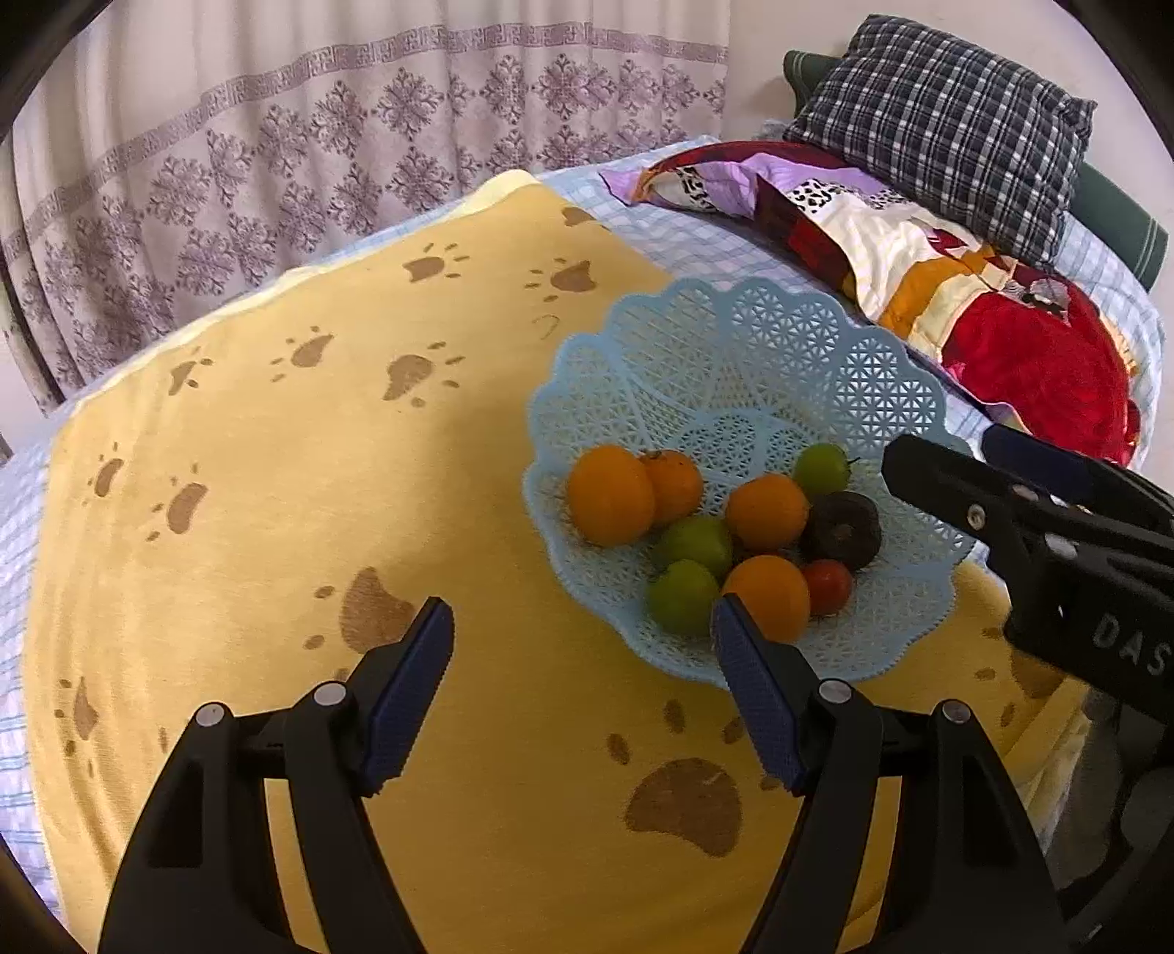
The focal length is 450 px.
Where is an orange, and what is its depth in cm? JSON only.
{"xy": [609, 488], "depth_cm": 17.7}
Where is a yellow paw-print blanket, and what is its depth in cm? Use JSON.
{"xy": [258, 501], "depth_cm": 22.7}
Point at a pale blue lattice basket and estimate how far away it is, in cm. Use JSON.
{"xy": [743, 376], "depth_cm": 25.1}
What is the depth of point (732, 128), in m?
0.785
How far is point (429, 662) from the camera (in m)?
0.095
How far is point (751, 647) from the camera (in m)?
0.089
